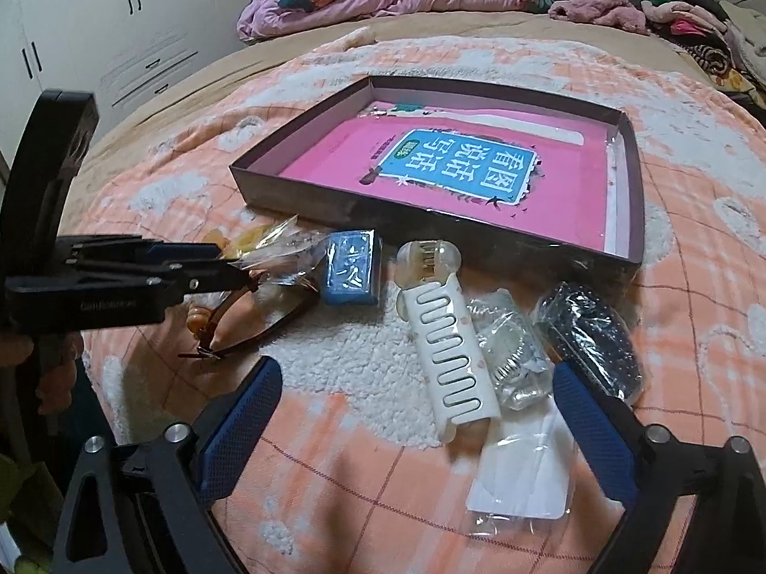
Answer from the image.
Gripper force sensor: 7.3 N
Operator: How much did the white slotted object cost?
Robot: Can't tell from the photo.
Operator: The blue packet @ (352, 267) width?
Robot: 34 mm
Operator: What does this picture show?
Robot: A shallow box with a pink, Chinese-labelled item inside sits on an orange and white plaid blanket, with several small items in front of it and black gripper parts at the left and bottom edges.
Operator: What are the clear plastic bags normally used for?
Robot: They are normally used to hold and protect small items.
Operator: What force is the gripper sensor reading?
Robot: 7.3 N
